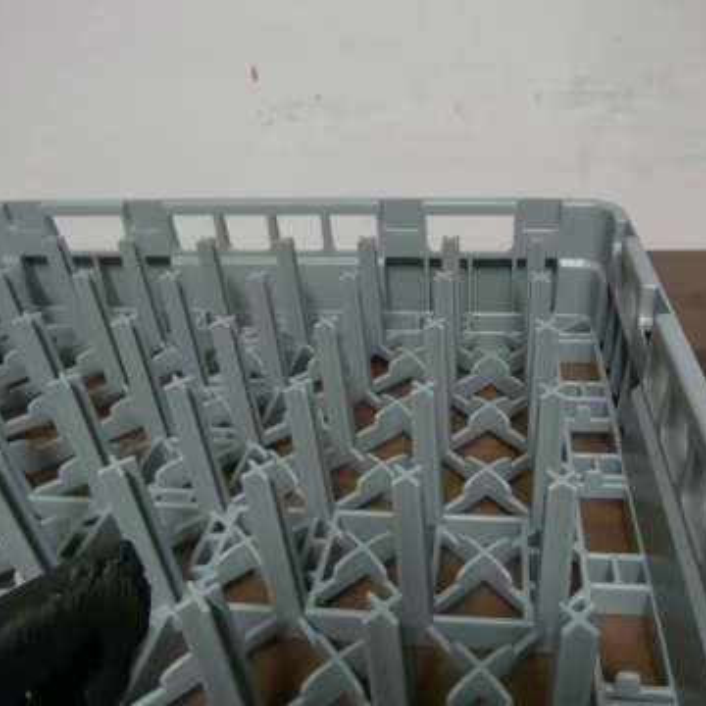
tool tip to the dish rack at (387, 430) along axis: 9.6 in
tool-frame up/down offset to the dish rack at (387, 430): 5.2 in down
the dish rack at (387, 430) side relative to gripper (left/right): left
